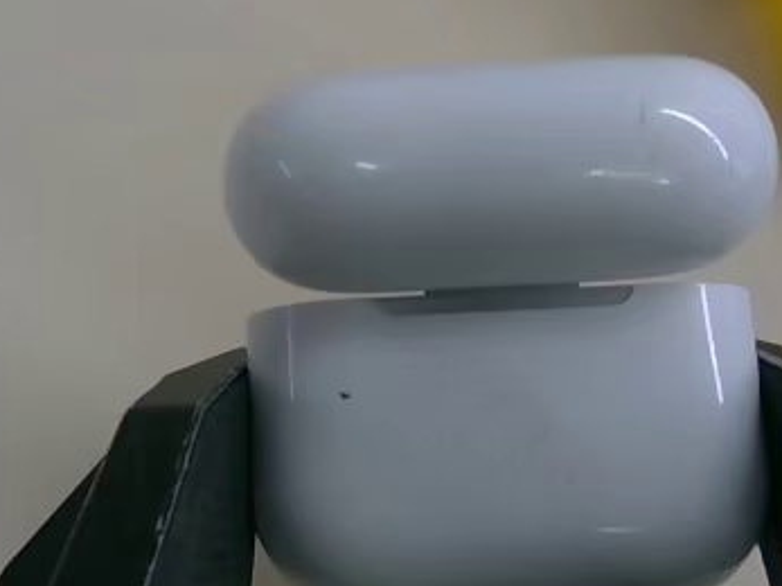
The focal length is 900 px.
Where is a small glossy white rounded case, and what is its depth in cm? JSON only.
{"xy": [512, 438], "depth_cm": 8.0}
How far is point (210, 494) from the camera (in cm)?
7.5
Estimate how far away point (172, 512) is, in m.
0.066
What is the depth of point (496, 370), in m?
0.082
